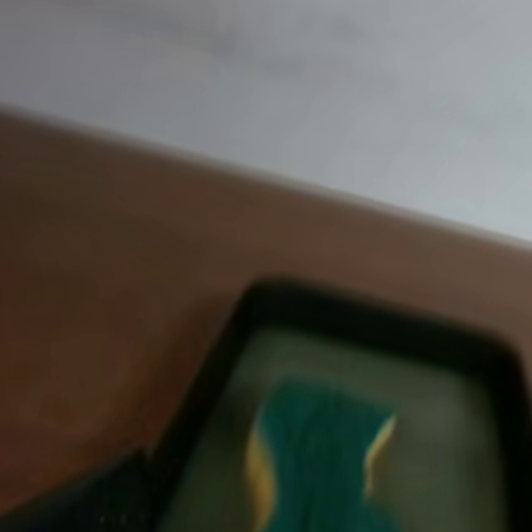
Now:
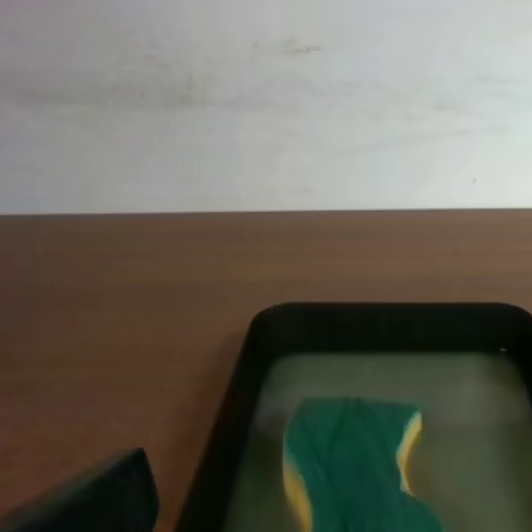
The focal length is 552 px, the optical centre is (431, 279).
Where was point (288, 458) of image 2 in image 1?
[260, 434]
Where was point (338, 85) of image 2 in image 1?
[376, 78]
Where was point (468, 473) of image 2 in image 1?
[428, 489]
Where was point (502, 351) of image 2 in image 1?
[480, 376]
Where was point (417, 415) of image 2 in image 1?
[391, 421]
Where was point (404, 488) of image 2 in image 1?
[368, 491]
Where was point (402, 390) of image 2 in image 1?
[380, 392]
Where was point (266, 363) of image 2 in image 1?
[249, 332]
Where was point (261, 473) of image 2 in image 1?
[225, 441]
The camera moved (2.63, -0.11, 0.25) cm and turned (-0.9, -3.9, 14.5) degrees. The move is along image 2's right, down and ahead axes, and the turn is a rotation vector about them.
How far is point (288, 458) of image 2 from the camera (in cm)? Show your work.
In image 1: (260, 434)
Lens distortion: small
Corrected for the turn = (260, 434) rotated by (0.9, 3.9, -14.5) degrees = (343, 455)
Shift in x = 343 − 288 = 55 px
Pixels from centre = 343 − 431 = -88 px
Depth = (focal length × move right − pixels from centre × move ahead) / shift = (552 × 2.63 − (-88) × 0.25) / 55 = (1451.76 − (-22)) / 55 = 1473.76 / 55 = 26.8 cm
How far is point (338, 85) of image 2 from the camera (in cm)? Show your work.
In image 1: (376, 78)
Lens distortion: small
Corrected for the turn = (376, 78) rotated by (0.9, 3.9, -14.5) degrees = (364, 85)
Shift in x = 364 − 338 = 26 px
Pixels from centre = 364 − 431 = -67 px
Depth = (focal length × move right − pixels from centre × move ahead) / shift = (552 × 2.63 − (-67) × 0.25) / 26 = (1451.76 − (-16.75)) / 26 = 1468.51 / 26 = 56.5 cm
